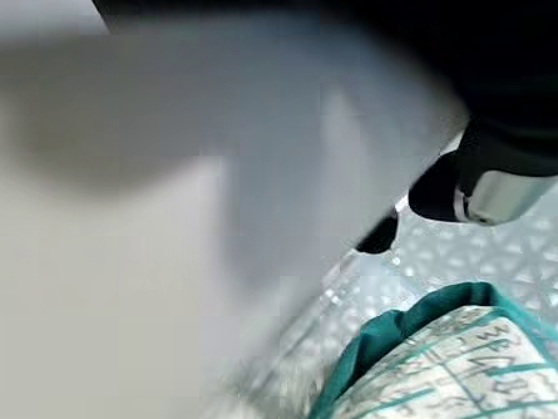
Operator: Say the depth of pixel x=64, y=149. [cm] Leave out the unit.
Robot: 5.4
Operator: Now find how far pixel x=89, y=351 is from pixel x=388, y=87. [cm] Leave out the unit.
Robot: 7.3
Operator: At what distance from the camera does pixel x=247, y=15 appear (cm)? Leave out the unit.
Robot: 6.7
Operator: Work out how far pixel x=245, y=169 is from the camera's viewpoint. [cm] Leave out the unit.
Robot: 6.2
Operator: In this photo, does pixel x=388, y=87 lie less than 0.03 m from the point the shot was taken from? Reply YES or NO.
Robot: NO.
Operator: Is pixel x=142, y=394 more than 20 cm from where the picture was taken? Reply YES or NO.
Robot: NO.
